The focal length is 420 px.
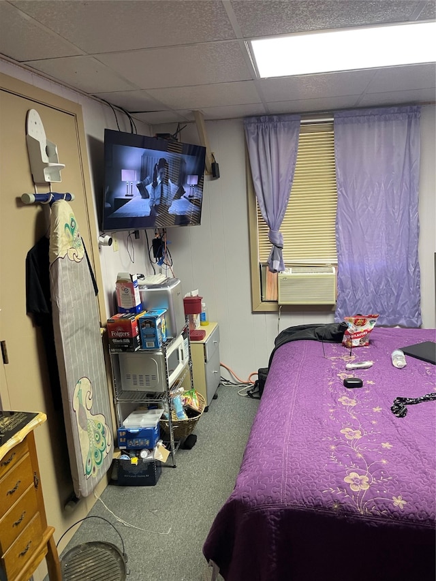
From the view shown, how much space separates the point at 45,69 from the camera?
2023mm

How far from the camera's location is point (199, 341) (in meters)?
3.39

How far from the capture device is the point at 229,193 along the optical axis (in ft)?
12.1

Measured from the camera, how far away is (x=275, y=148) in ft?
11.3

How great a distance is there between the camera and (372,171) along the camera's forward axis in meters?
3.37

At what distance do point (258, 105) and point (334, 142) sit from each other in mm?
750

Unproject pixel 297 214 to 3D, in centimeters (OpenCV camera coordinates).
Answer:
(68, -65, 360)

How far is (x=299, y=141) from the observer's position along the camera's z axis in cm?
348

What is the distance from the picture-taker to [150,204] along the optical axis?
295 cm

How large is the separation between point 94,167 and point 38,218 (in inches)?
29.9

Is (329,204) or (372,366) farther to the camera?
(329,204)

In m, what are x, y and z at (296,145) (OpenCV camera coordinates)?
(0.64, -1.18, 3.43)

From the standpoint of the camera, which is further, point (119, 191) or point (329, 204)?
point (329, 204)

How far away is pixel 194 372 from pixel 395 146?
7.89ft

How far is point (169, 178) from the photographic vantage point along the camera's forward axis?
10.2ft

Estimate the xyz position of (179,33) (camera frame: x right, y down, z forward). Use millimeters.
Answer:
(-151, -1008, 1648)

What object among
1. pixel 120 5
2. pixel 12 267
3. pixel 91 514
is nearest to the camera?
pixel 120 5

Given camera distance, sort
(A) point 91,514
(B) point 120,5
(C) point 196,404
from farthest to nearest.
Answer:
(C) point 196,404 → (A) point 91,514 → (B) point 120,5

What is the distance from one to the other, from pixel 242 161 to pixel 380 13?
6.74 ft

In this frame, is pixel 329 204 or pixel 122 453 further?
pixel 329 204

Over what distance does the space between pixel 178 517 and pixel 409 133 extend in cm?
314

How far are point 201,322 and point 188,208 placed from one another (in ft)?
3.39

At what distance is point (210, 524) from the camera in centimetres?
225
